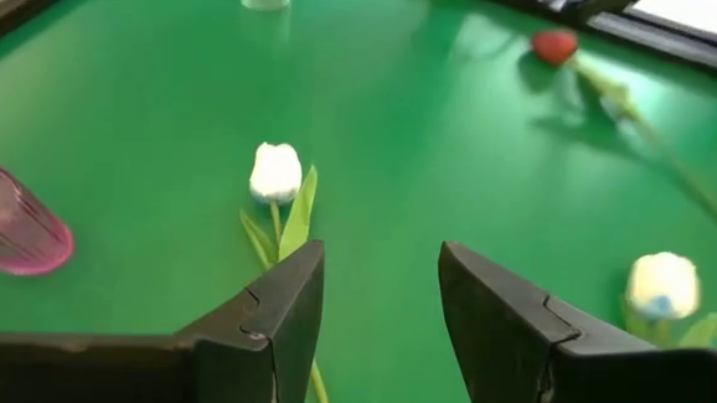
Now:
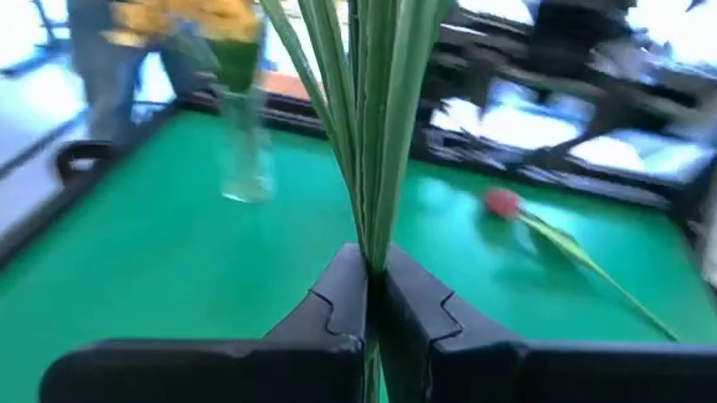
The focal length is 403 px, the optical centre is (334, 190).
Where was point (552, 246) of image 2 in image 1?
[600, 100]
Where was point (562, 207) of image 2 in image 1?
[625, 65]
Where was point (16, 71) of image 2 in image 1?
out of view
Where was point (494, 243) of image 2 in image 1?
[534, 89]
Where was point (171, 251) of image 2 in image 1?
[172, 47]
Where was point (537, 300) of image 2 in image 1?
[568, 151]
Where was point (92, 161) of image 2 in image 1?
out of view
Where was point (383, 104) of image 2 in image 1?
moved
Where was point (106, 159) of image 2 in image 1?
out of view
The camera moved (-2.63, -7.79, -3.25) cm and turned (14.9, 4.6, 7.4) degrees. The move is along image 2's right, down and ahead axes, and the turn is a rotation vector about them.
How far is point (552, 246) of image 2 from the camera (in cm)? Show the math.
Match in image 1: (600, 100)
Lens distortion: small
Corrected for the turn = (600, 100) rotated by (-14.9, -4.6, -7.4) degrees = (542, 179)
Disparity in y = 179 - 246 = -67 px
Pixels from centre = 179 - 190 = -11 px
Depth = (focal length * move down - pixels from centre * move ahead) / disparity = (403 * (-7.79) - (-11) * (-3.25)) / (-67) = (-3139.37 - 35.75) / (-67) = -3175.12 / (-67) = 47.4 cm
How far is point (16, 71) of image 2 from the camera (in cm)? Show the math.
Match in image 1: out of view, so can't triangulate
Depth ≈ 252.1 cm
